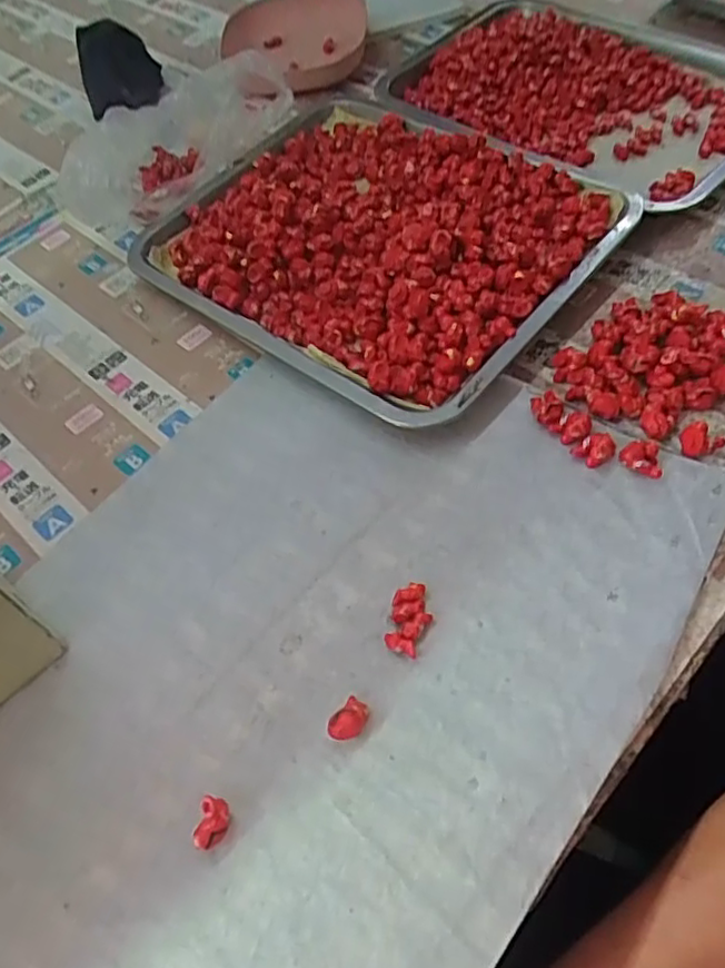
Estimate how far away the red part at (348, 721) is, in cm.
32.4
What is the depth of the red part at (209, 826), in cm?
30.4
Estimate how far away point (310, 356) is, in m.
0.50
